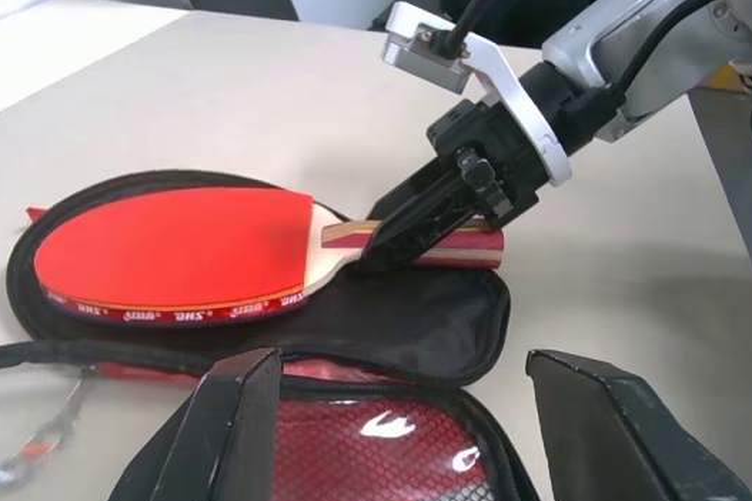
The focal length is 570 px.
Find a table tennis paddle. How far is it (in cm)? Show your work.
Position in the image: (184, 256)
Edge pixels: (34, 268), (366, 243)
Size in the image = sqrt((366 - 34)**2 + (268 - 243)**2) = 333 px
Real size ~ 16.8 cm
Depth = focal length * real size / size in the image = 570 * 16.8 / 333 = 28.8 cm
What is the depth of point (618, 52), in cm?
24.8
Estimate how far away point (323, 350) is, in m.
0.248
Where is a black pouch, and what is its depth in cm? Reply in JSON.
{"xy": [420, 323], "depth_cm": 27.6}
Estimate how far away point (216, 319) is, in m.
0.262
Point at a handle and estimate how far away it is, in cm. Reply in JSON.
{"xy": [477, 244], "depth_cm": 29.9}
